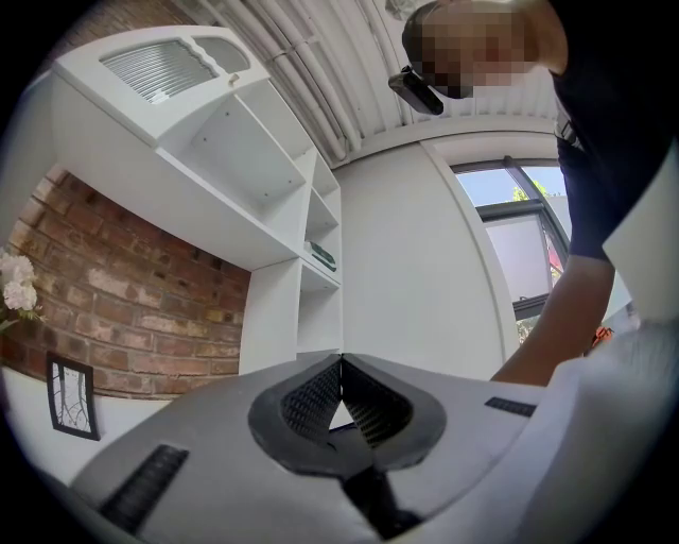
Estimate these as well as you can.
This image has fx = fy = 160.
how far between the wall shelves at (264, 202) and the surface at (406, 148)
A rough figure will do.
=> approx. 162 centimeters
